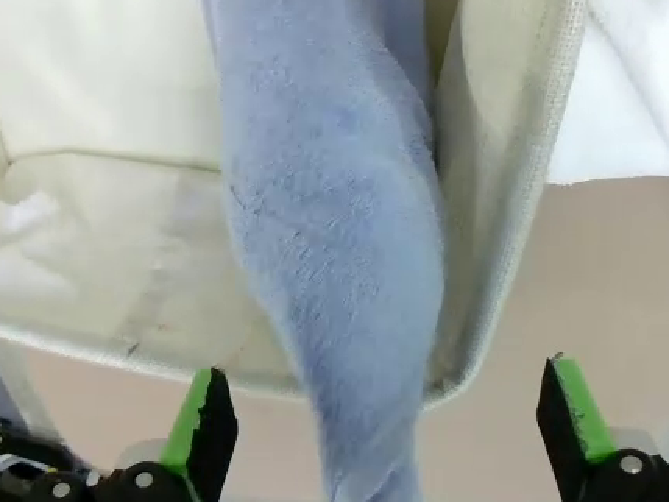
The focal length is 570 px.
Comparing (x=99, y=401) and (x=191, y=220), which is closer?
(x=191, y=220)

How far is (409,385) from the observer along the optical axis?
0.488 feet

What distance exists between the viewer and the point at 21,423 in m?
2.305

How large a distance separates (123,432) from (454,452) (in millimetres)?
313

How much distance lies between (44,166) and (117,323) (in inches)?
4.66

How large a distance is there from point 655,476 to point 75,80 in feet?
0.980

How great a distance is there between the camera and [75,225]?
0.877ft

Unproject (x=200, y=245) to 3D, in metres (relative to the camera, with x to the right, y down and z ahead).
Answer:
(-0.065, -0.002, 0.269)

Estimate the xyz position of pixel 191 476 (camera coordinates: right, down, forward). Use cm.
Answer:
(-3.0, 4.6, 10.8)

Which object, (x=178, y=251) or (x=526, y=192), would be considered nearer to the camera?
(x=526, y=192)

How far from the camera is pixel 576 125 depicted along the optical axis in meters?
0.204

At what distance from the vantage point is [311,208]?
0.157 meters

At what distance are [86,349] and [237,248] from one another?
98mm

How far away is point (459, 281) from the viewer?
0.628 feet

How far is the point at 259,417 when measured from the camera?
1.526 feet

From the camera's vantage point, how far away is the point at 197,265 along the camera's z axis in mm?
260

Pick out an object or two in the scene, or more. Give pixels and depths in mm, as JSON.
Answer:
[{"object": "light blue cone-folded towel", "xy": [336, 205], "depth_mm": 156}]

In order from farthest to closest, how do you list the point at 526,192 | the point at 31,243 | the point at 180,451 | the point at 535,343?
the point at 535,343
the point at 31,243
the point at 526,192
the point at 180,451
